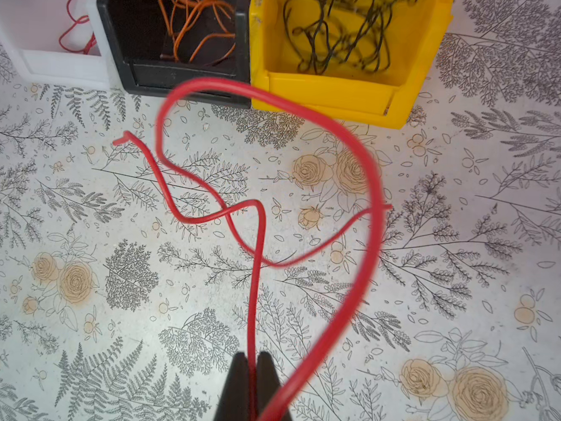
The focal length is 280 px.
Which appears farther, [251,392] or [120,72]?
[120,72]

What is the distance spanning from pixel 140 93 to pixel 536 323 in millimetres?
361

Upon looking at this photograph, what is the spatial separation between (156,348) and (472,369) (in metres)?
0.261

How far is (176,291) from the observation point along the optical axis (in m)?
0.256

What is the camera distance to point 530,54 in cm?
25.0

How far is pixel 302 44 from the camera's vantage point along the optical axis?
10.16 inches

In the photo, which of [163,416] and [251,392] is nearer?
[251,392]

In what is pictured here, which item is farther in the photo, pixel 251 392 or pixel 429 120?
pixel 429 120

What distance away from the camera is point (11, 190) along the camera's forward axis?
283 millimetres

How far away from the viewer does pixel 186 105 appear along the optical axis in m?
0.273

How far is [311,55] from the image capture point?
25.7 cm

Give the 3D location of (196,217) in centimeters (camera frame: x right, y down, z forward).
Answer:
(-8.1, 0.6, 26.1)

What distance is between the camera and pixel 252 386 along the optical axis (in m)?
0.081

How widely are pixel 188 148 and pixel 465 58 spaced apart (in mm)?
253

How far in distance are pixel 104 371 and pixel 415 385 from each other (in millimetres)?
273

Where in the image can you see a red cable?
(372, 224)

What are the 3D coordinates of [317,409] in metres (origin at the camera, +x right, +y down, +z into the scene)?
(0.029, 0.152, 0.237)

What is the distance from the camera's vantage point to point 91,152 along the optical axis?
0.278 m
